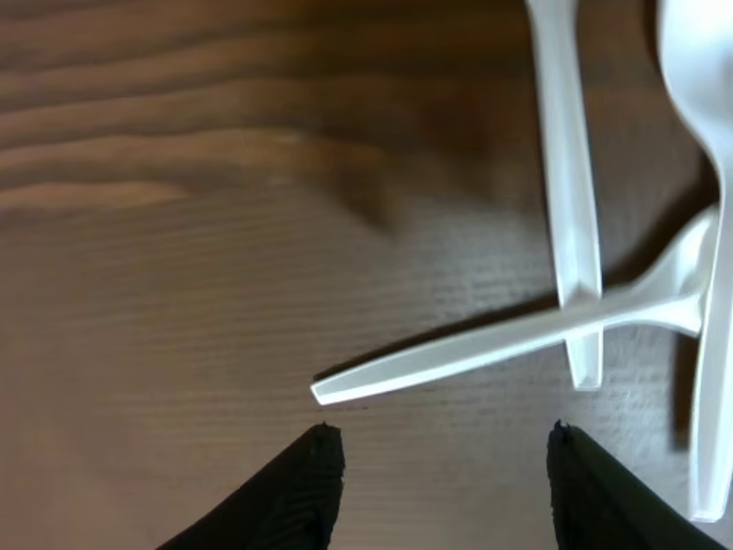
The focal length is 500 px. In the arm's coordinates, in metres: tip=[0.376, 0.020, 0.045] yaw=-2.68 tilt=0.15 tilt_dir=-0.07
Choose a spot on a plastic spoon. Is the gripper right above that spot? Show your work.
Plastic spoon: pixel (573, 216)
Going straight down, the gripper lands at: (459, 321)
Offset right in the image ≈ 0.028 m
Offset up in the image ≈ 0.034 m
Image right, in the arm's axes = (cos(yaw), sin(yaw)) = (cos(-2.68), sin(-2.68)) = (-0.895, -0.445)
Image up, in the arm's axes = (-sin(yaw), cos(yaw)) = (0.445, -0.895)
Move = offset right × image right + offset up × image up = 0.028 × (-0.895, -0.445) + 0.034 × (0.445, -0.895) = (-0.010, -0.043) m
New position = tip + move = (0.376, 0.020) + (-0.010, -0.043) = (0.366, -0.023) m
Distance to move = √((-0.010)² + (-0.043)²) = 0.044 m
Lined up (within 0.02 m)? 0.044 ≥ 0.02, so no
